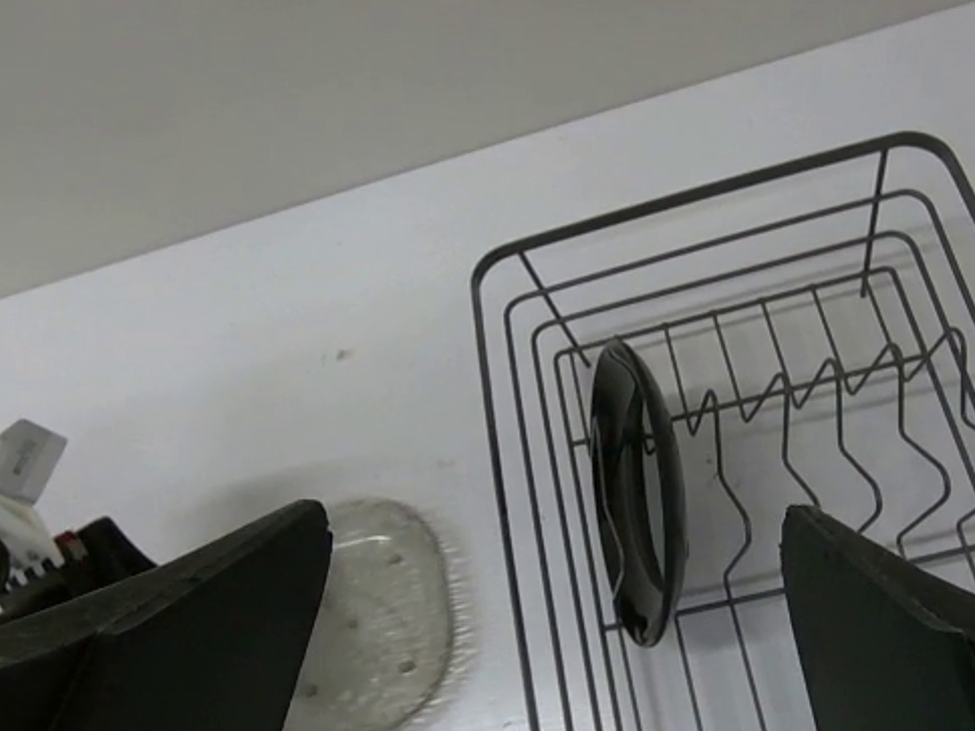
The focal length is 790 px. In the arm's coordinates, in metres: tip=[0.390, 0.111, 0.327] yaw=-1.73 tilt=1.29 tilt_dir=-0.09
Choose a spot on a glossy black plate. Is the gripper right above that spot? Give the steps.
Glossy black plate: pixel (637, 492)
Spot straight below the gripper: (723, 681)
Offset right in the image ~ -0.024 m
Offset up in the image ~ 0.075 m
Image right, in the arm's axes = (cos(yaw), sin(yaw)) = (cos(-1.73), sin(-1.73)) = (-0.159, -0.987)
Image up, in the arm's axes = (-sin(yaw), cos(yaw)) = (0.987, -0.159)
Move = offset right * image right + offset up * image up = -0.024 * (-0.159, -0.987) + 0.075 * (0.987, -0.159) = (0.078, 0.012) m
New position = tip + move = (0.390, 0.111) + (0.078, 0.012) = (0.468, 0.123) m
Length of the move = sqrt(0.078**2 + 0.012**2) = 0.079 m
Lined up (within 0.02 m)? 0.079 >= 0.02, so no
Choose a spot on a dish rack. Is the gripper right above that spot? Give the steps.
Dish rack: pixel (524, 548)
Spot straight below the gripper: (723, 681)
Offset right in the image ~ -0.113 m
Offset up in the image ~ 0.079 m
Image right, in the arm's axes = (cos(yaw), sin(yaw)) = (cos(-1.73), sin(-1.73)) = (-0.159, -0.987)
Image up, in the arm's axes = (-sin(yaw), cos(yaw)) = (0.987, -0.159)
Move = offset right * image right + offset up * image up = -0.113 * (-0.159, -0.987) + 0.079 * (0.987, -0.159) = (0.096, 0.099) m
New position = tip + move = (0.390, 0.111) + (0.096, 0.099) = (0.486, 0.210) m
Length of the move = sqrt(0.096**2 + 0.099**2) = 0.138 m
Lined up (within 0.02 m)? 0.138 >= 0.02, so no
